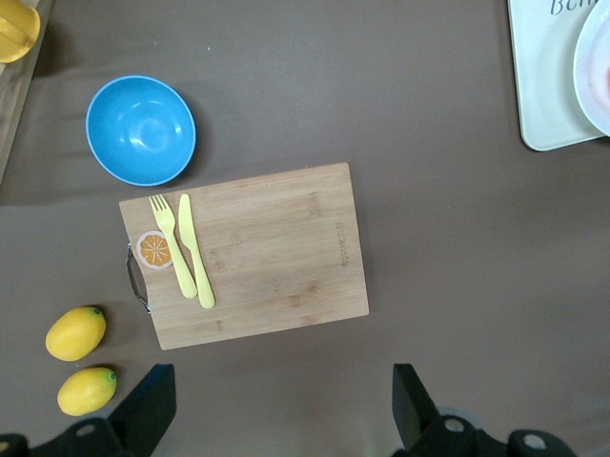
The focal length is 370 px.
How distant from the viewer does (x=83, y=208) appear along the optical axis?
0.528m

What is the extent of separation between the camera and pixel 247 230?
0.535 metres

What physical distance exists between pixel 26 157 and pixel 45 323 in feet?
0.820

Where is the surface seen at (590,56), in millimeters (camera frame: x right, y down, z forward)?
(397, -248, 516)

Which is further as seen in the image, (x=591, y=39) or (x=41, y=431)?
(x=41, y=431)

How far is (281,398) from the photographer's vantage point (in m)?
0.613

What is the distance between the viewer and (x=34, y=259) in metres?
0.540

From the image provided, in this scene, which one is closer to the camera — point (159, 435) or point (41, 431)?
point (159, 435)

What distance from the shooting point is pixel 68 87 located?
49.2 cm

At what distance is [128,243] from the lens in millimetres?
542

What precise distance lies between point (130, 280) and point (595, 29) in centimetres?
74.7

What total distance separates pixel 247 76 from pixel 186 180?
0.550ft

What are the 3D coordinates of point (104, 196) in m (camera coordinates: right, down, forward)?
(-0.292, -0.052, 0.526)

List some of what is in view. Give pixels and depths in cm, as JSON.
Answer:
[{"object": "cutting board", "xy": [252, 253], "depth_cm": 54.3}]

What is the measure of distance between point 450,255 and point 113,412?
0.539 m

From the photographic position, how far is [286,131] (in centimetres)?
52.0

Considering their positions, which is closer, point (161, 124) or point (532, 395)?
point (161, 124)

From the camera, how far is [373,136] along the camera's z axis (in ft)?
1.734
